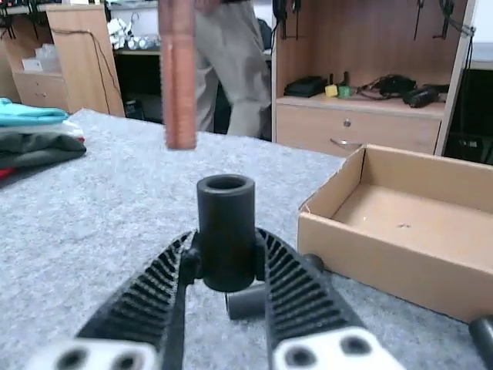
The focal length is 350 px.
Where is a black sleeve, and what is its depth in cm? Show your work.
Position in the image: (225, 223)
Edge pixels: (225, 174), (228, 292)
Apparent size = √((228 - 225)² + (292 - 174)²) = 118 px
Real size ≈ 4.1 cm
Depth = focal length · real size / apparent size = 350 · 4.1 / 118 = 12.2 cm
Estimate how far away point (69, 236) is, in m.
0.304
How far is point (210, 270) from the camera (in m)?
0.119
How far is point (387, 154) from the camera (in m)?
0.338
